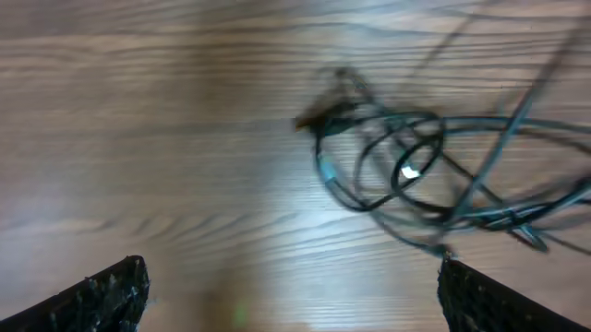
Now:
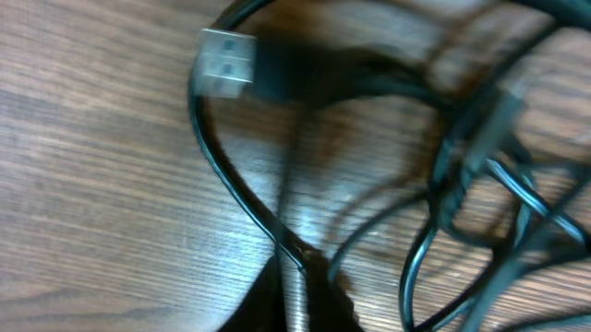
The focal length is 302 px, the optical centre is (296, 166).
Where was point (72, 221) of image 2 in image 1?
[245, 176]
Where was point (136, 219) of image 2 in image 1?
[274, 167]
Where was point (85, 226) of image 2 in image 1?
[251, 177]
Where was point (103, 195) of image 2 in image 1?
[259, 159]
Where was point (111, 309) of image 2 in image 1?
[266, 222]
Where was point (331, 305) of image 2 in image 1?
on the gripper
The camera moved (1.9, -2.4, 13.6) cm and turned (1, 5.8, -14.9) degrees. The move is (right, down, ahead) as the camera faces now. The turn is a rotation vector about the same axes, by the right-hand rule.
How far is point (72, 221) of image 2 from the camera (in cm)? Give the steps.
Same point in image 1: (245, 176)
Lens distortion: small
Without the rotation = (245, 176) rotated by (-1, -5.8, 14.9) degrees = (212, 164)
Disparity in x = 212 - 72 = 140 px
Pixels from centre = 212 - 296 = -84 px
Depth = (focal length * move right - pixels from centre * move ahead) / disparity = (302 * 1.9 - (-84) * 13.6) / 140 = (573.8 - (-1142.4)) / 140 = 1716.2 / 140 = 12.3 cm
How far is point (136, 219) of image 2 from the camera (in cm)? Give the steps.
Same point in image 1: (274, 167)
Lens distortion: small
Without the rotation = (274, 167) rotated by (-1, -5.8, 14.9) degrees = (243, 163)
Disparity in x = 243 - 136 = 107 px
Pixels from centre = 243 - 296 = -53 px
Depth = (focal length * move right - pixels from centre * move ahead) / disparity = (302 * 1.9 - (-53) * 13.6) / 107 = (573.8 - (-720.8)) / 107 = 1294.6 / 107 = 12.1 cm
